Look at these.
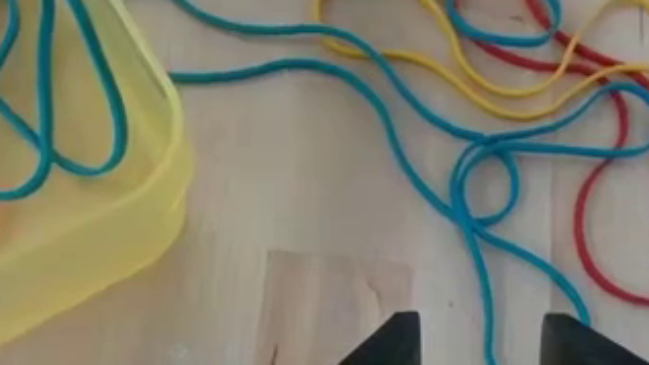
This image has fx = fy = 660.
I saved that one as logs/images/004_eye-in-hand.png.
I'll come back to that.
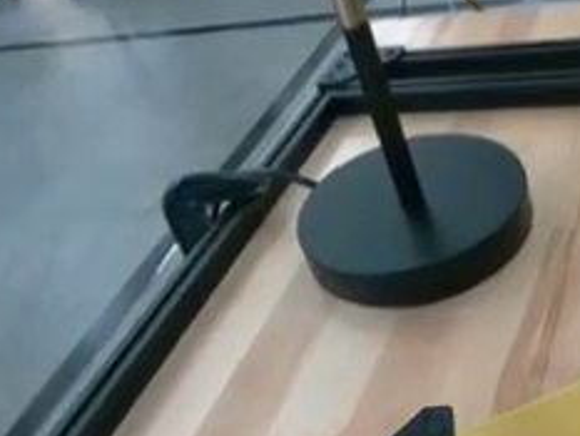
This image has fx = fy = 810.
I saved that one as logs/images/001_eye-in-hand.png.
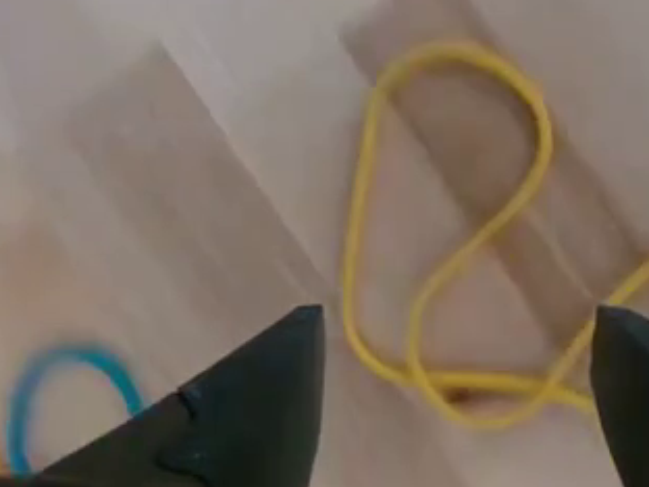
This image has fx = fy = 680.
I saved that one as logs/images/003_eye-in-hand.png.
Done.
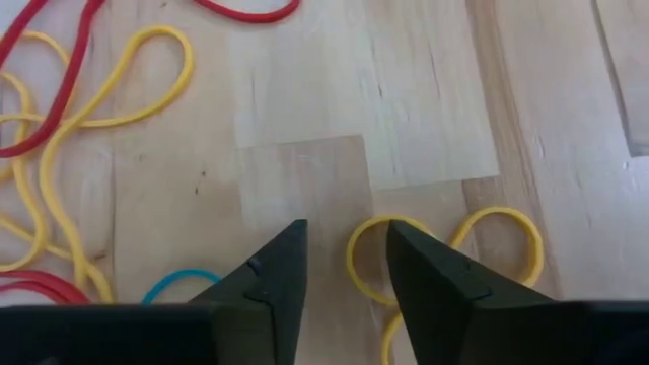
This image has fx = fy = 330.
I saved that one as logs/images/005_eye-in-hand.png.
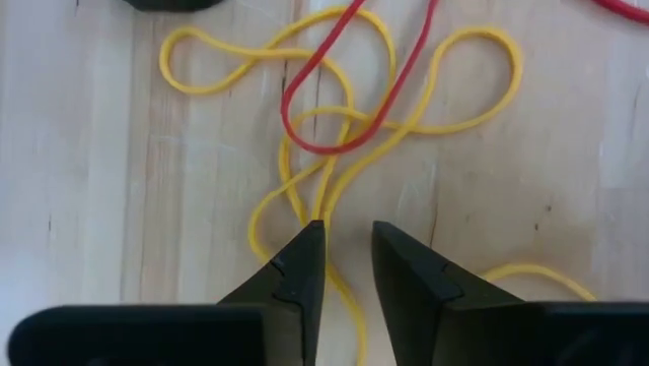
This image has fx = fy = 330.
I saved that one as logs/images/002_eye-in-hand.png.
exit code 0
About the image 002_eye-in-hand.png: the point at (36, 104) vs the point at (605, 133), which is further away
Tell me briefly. I'd go with the point at (36, 104).
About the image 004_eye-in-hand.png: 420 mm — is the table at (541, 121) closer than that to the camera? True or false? True.
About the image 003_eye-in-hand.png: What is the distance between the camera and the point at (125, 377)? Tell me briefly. About 154 mm from the camera.
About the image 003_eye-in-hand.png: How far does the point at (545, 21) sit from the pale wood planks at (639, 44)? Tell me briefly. The distance is about 18 mm.
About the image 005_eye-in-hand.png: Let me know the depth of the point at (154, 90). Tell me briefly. Around 116 mm.
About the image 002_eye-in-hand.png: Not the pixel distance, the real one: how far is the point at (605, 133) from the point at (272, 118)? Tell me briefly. roughly 101 mm
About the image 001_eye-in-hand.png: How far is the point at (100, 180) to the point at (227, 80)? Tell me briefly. About 624 mm.
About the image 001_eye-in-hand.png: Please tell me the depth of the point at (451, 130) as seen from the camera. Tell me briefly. It's roughly 621 mm from the lens.
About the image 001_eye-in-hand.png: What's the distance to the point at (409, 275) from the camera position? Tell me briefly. The point at (409, 275) sits about 466 mm away.
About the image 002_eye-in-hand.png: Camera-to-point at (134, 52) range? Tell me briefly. 126 mm, roughly.
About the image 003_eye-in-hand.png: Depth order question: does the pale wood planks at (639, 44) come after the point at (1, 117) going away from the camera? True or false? False.
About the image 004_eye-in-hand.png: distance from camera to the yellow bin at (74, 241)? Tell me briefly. It's 137 mm away.
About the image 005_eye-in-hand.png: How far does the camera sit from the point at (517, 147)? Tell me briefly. The camera is 110 mm from the point at (517, 147).
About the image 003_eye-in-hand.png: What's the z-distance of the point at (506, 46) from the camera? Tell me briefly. Depth: 123 mm.
